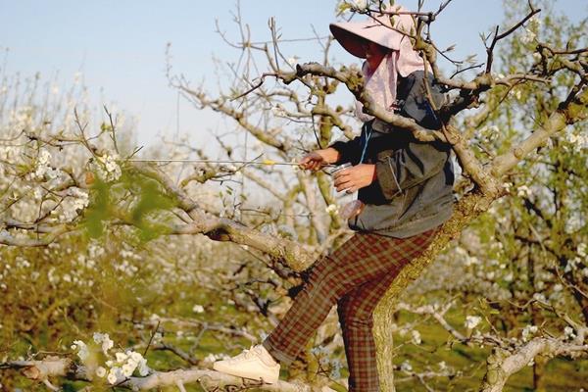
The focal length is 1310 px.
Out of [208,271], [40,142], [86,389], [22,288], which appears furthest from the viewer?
[22,288]

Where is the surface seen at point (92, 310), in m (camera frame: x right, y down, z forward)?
(-2.33, 1.32, 15.18)

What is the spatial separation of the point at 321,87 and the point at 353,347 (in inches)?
141

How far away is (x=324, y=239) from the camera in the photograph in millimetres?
10953

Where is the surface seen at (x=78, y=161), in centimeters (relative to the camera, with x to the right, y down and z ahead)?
(-397, -64, 2423)

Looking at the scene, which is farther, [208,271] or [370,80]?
[208,271]

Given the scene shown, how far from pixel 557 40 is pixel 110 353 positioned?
36.6ft

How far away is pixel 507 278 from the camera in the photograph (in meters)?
15.3

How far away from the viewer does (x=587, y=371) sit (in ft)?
54.1

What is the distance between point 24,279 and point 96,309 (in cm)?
158

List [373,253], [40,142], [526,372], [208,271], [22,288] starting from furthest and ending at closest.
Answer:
[526,372] > [22,288] > [208,271] > [40,142] > [373,253]

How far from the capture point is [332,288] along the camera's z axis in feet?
15.3

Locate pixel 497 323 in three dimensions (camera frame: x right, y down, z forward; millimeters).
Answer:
(2584, 1625, 16687)

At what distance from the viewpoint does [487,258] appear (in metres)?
16.9

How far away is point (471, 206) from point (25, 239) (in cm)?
177

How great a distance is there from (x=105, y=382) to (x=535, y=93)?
1163 cm

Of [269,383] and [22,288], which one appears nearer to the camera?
[269,383]

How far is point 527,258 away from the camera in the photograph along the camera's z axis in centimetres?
1568

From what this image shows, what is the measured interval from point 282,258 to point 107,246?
3813 mm

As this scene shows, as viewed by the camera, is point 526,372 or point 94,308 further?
point 526,372

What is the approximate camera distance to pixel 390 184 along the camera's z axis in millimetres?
4488

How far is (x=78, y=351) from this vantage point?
392 cm

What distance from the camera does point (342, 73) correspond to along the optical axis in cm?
380
